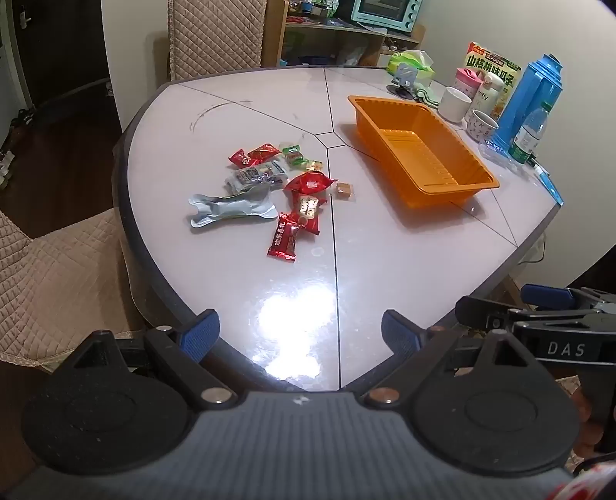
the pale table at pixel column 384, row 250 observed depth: 0.386 m
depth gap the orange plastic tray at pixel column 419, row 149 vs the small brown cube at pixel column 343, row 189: 0.131 m
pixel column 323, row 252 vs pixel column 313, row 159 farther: pixel column 313, row 159
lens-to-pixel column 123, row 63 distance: 1.023 m
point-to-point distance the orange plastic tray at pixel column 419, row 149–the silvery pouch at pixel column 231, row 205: 0.422 m
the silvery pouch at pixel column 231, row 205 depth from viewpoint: 0.357 m
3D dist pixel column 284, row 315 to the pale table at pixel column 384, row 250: 0.169 m
